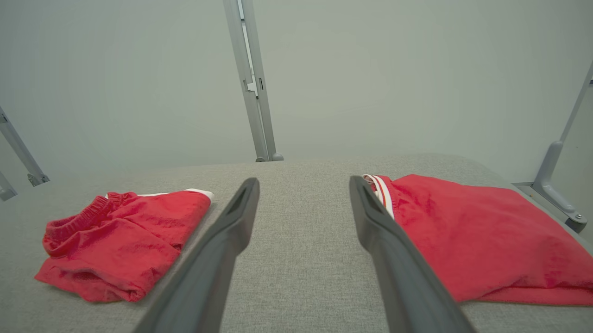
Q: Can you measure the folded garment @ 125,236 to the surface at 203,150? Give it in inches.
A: It comes to 24.1 in.
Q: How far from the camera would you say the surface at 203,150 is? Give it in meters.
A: 0.827 m.
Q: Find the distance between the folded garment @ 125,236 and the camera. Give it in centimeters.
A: Its depth is about 24.9 cm.
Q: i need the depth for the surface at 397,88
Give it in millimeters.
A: It's roughly 682 mm from the lens.
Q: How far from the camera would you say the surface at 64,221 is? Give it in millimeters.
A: Approximately 250 mm.
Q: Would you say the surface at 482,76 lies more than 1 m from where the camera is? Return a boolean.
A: False
